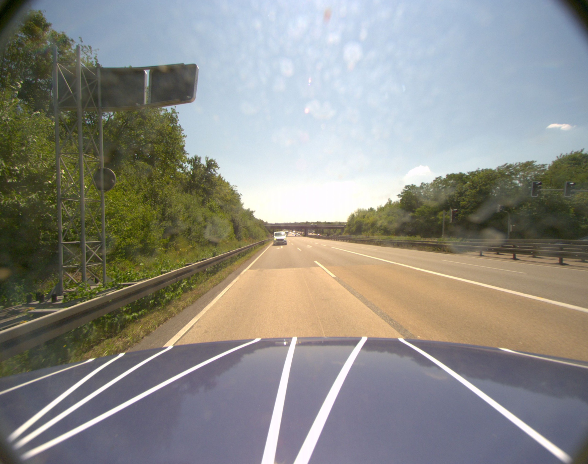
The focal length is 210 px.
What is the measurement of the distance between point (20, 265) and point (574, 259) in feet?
67.8

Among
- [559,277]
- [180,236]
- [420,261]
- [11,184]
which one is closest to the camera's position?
[11,184]

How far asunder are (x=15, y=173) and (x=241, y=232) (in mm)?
25971

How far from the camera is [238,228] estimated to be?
101ft

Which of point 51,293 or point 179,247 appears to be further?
point 179,247

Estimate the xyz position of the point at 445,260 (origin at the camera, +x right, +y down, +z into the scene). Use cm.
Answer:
(911, 161, 1252)

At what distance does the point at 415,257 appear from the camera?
14204 millimetres

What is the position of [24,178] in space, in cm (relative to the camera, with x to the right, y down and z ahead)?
(-711, -147, 543)

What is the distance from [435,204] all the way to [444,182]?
5.89 m

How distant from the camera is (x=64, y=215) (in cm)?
529

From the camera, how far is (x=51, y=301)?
14.8 ft

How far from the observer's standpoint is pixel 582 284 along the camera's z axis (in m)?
6.63

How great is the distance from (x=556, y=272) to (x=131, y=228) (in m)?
18.7

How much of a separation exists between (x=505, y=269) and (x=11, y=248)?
16.9 meters

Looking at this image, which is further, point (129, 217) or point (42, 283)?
point (129, 217)

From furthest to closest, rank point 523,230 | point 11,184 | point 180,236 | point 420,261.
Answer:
point 523,230
point 180,236
point 420,261
point 11,184

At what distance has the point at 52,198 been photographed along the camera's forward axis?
5222mm

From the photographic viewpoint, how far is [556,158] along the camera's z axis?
41845mm

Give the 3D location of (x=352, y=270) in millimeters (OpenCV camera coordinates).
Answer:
(2521, 1572, 9079)

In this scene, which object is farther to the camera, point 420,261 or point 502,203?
point 502,203

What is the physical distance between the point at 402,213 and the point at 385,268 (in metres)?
62.2

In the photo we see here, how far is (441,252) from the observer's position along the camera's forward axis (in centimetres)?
1698

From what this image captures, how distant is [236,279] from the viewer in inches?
315
